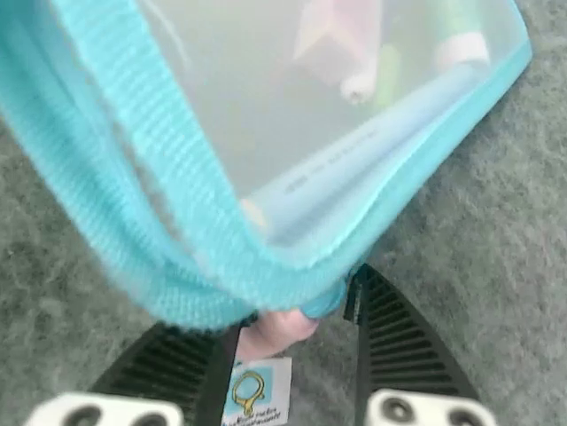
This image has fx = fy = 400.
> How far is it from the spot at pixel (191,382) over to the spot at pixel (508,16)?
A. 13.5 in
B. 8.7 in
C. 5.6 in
B. 8.7 in
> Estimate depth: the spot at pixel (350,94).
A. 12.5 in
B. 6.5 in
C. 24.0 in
B. 6.5 in
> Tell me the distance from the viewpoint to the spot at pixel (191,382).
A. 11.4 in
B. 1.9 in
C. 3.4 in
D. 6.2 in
C. 3.4 in
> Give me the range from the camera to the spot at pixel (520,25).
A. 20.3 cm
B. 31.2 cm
A. 20.3 cm
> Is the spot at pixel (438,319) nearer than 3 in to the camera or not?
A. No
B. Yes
A. No
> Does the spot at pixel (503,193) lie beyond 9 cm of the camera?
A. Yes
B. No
A. Yes
